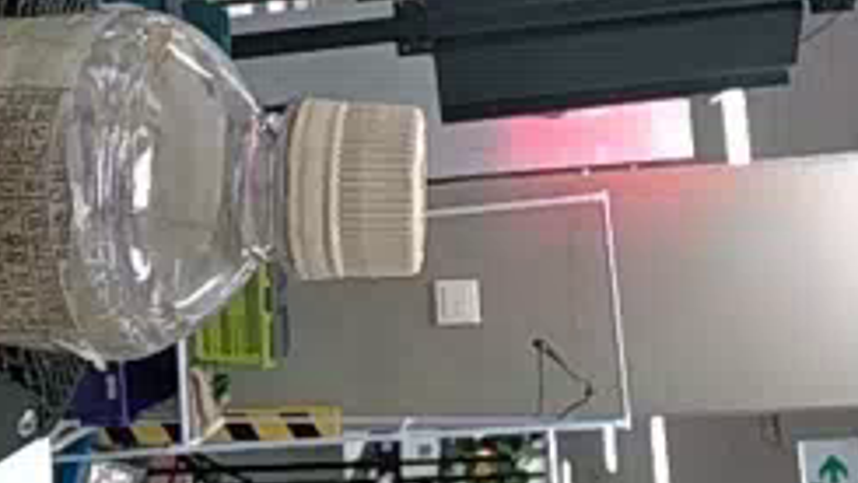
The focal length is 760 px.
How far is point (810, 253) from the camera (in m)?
2.074
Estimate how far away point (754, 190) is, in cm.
210.8
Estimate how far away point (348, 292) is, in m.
2.238
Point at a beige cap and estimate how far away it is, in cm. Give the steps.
Location: (355, 187)
Opposite edges: (357, 106), (357, 274)
Size in the image = 274 − 106 = 168 px
Physical size ≈ 3.0 cm
Depth = focal length × physical size / size in the image = 760 × 3.0 / 168 = 13.6 cm
